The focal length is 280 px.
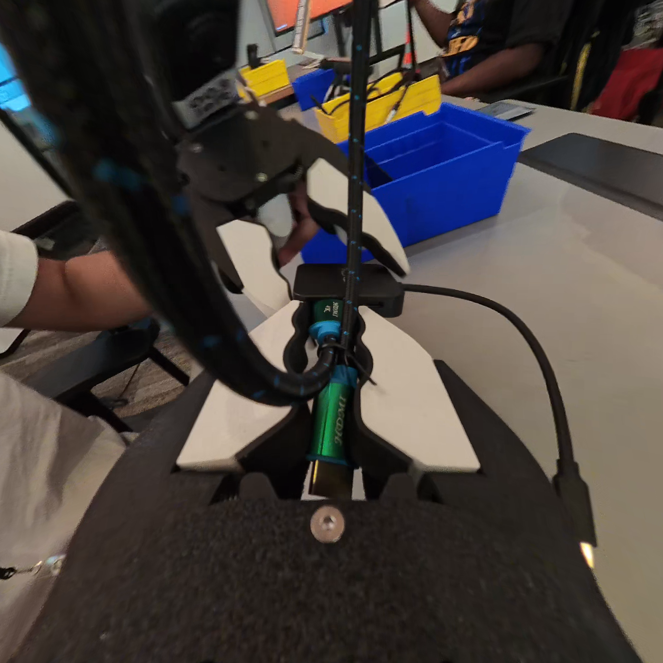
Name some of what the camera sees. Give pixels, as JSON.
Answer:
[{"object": "braided cable", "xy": [251, 380]}]

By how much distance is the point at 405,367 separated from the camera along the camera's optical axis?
0.295ft

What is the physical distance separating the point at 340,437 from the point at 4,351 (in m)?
2.871

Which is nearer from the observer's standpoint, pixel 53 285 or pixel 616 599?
pixel 616 599

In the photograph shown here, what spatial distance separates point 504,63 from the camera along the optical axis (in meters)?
0.884

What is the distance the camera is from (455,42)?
101.1 centimetres

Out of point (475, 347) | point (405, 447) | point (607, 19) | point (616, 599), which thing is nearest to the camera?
point (405, 447)

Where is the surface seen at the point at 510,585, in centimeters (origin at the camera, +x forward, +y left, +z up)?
(4.3, -2.7, -3.9)

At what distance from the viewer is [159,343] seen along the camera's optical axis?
5.195 feet

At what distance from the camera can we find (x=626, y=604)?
15.1 cm

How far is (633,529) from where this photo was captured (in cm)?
16.8

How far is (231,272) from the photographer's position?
0.163 metres

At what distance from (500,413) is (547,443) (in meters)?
0.035

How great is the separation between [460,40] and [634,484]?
1.425m

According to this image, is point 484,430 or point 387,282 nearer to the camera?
point 484,430

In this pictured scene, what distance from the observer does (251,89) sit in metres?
1.537

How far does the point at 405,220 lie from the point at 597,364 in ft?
0.827

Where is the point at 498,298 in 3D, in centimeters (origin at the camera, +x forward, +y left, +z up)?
(30.2, -18.2, 3.6)
